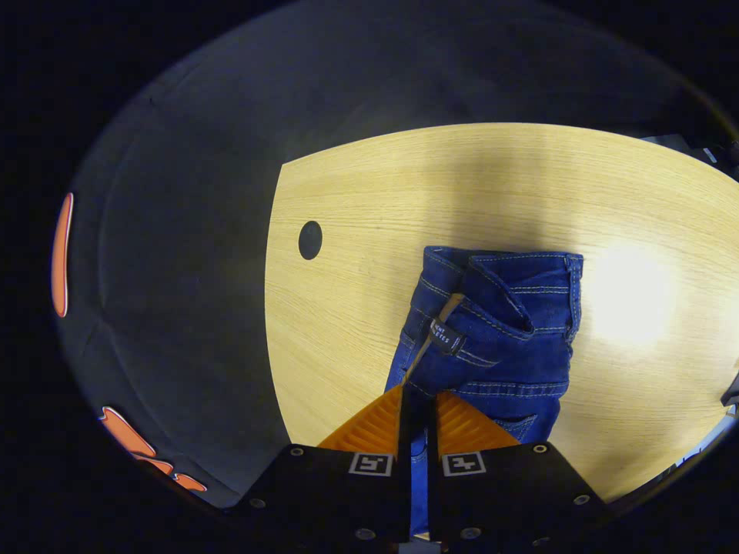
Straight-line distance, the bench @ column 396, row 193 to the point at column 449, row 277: 11.2 cm.
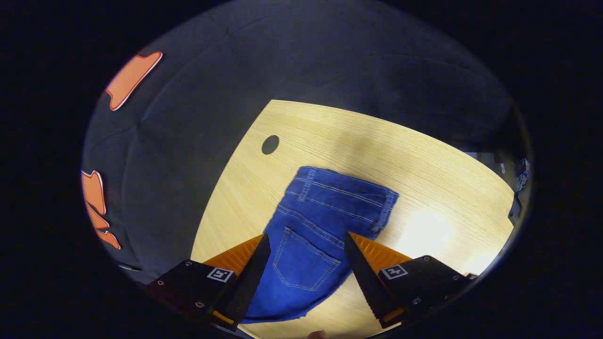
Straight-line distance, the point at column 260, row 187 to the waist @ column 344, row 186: 17.3 cm.
